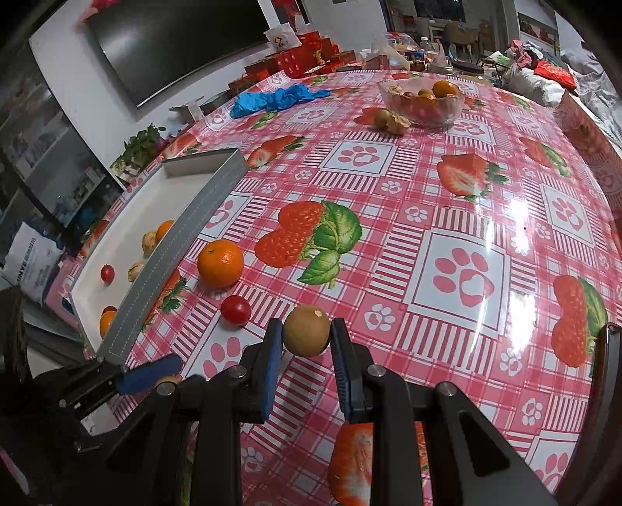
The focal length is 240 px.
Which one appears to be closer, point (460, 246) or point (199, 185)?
point (460, 246)

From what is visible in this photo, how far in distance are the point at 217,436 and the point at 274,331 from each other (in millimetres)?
60

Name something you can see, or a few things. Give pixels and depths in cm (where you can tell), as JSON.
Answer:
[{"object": "glass bowl", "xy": [422, 103]}, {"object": "similar round brown fruit", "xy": [306, 336], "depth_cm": 11.0}]

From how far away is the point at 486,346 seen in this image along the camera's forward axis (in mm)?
110

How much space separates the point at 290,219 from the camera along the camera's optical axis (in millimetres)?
217

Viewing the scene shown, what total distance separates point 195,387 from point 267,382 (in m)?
0.027

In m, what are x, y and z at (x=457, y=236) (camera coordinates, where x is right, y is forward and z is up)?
(0.119, 0.157, 0.023)

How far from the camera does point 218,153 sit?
29.0 cm

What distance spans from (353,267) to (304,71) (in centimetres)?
244.2

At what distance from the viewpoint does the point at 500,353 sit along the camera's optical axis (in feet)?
0.342

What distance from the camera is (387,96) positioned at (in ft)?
0.805

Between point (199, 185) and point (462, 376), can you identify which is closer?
point (462, 376)

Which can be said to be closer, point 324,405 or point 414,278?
point 324,405

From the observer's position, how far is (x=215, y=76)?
160.2 centimetres

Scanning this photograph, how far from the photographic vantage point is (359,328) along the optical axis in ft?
0.475

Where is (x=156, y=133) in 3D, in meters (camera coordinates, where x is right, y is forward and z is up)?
(-1.086, 1.304, 0.974)

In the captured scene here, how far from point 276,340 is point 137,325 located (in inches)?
7.14

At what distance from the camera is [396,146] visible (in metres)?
0.239
